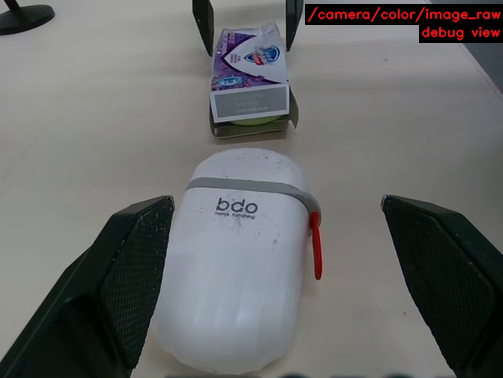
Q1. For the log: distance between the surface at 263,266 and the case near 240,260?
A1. 1.0 centimetres

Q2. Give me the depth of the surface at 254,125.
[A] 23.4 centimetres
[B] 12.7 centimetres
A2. [A] 23.4 centimetres

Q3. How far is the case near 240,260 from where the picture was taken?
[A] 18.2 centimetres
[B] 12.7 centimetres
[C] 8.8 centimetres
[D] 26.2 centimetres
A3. [B] 12.7 centimetres

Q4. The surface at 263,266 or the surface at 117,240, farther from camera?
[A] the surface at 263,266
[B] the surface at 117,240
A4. [A] the surface at 263,266

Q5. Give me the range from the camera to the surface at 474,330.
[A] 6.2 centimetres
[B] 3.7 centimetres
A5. [A] 6.2 centimetres

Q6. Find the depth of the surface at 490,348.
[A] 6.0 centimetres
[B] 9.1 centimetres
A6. [A] 6.0 centimetres

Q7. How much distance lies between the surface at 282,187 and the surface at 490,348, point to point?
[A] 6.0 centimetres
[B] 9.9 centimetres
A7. [B] 9.9 centimetres

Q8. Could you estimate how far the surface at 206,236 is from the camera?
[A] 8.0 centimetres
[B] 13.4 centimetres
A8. [B] 13.4 centimetres

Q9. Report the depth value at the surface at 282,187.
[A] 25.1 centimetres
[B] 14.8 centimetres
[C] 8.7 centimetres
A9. [B] 14.8 centimetres

